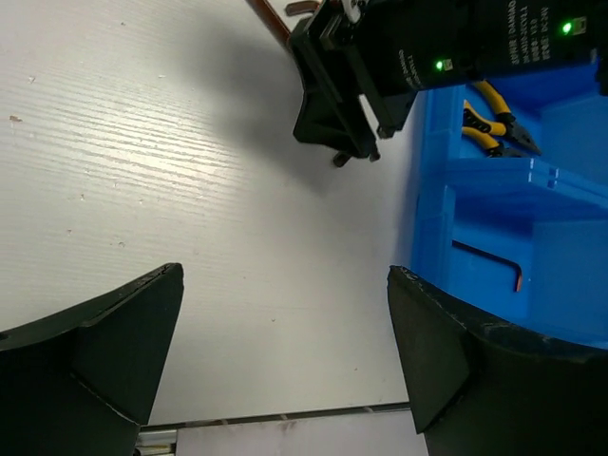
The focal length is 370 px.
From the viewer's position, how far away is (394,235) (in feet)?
1.26

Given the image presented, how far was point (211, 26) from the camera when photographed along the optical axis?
0.30 meters

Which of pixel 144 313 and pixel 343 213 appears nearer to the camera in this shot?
pixel 144 313

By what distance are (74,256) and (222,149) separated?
0.14 meters

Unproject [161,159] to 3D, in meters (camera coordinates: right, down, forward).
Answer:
(-0.103, -0.055, 0.284)

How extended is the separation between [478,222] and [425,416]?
0.38 metres

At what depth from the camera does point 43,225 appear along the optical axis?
250 millimetres

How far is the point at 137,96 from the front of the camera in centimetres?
27.7

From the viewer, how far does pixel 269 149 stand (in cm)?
32.4

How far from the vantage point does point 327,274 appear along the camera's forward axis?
34.9 centimetres

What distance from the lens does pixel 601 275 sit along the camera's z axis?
1.360 feet

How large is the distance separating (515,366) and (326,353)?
0.986 ft

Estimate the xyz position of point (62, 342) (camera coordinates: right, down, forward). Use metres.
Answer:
(-0.048, 0.023, 0.076)

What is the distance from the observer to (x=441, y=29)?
193 millimetres

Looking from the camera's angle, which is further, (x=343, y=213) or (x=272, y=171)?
(x=343, y=213)

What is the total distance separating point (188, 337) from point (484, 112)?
413mm

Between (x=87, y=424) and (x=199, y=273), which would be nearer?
(x=87, y=424)

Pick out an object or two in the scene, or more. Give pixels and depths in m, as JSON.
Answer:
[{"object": "hex key", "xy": [493, 257], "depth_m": 0.448}, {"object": "bins", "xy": [432, 218], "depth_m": 0.355}]
